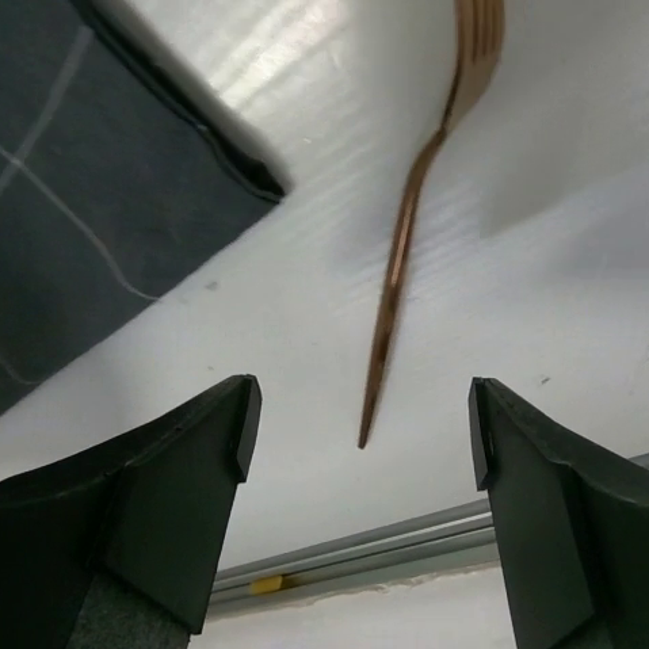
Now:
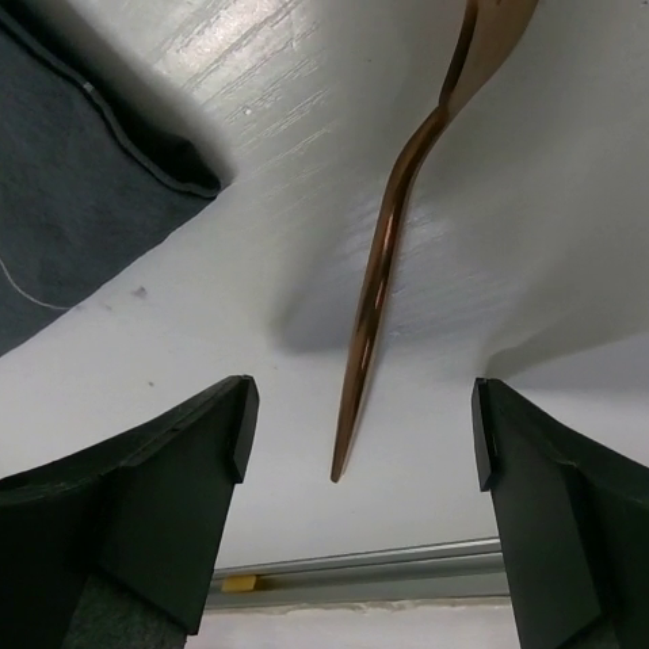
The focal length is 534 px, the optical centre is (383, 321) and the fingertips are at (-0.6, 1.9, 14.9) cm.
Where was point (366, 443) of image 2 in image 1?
[388, 409]
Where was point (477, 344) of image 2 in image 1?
[476, 309]
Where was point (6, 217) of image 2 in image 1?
[122, 225]
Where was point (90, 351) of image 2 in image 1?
[165, 339]
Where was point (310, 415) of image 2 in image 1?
[342, 387]
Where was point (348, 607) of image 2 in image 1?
[371, 589]
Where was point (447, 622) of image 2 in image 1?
[461, 592]
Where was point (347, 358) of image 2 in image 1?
[373, 331]
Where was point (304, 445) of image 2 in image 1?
[335, 415]
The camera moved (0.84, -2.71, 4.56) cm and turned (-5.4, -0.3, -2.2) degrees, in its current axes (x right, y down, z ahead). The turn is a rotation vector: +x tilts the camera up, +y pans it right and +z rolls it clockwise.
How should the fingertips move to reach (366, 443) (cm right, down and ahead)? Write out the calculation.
Match in image 1: (388, 409)
Lens distortion: small
Corrected for the turn = (388, 409) rotated by (5.4, 0.3, 2.2) degrees = (388, 358)
Shift in y = 358 - 443 = -85 px
Pixels from centre = 358 - 321 = 37 px
Depth = (focal length * move down - pixels from centre * move ahead) / shift = (534 * (-2.71) - 37 * 4.56) / (-85) = (-1447.14 - 168.72) / (-85) = -1615.86 / (-85) = 19.0 cm
Right of the camera = (x - centre x) * depth / focal length = (366 - 383) * 19.0 / 534 = -0.6 cm
Down from the camera = (y - centre y) * depth / focal length = (443 - 321) * 19.0 / 534 = 4.3 cm
Offset = (right, down, depth) - fingertips = (-0.6, 4.3, 19.0) - (-0.6, 1.9, 14.9) = (0.0, 2.4, 4.1) cm
Is that point where the fingertips would close? no
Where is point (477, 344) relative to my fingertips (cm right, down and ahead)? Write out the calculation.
Match in image 1: (476, 309)
Lens distortion: small
Corrected for the turn = (476, 309) rotated by (5.4, 0.3, 2.2) degrees = (481, 262)
Shift in y = 262 - 344 = -82 px
Pixels from centre = 262 - 321 = -59 px
Depth = (focal length * move down - pixels from centre * move ahead) / shift = (534 * (-2.71) - (-59) * 4.56) / (-82) = (-1447.14 - (-269.04)) / (-82) = -1178.1 / (-82) = 14.4 cm
Right of the camera = (x - centre x) * depth / focal length = (477 - 383) * 14.4 / 534 = 2.5 cm
Down from the camera = (y - centre y) * depth / focal length = (344 - 321) * 14.4 / 534 = 0.6 cm
Offset = (right, down, depth) - fingertips = (2.5, 0.6, 14.4) - (-0.6, 1.9, 14.9) = (3.1, -1.3, -0.5) cm
Is that point where the fingertips would close? maybe
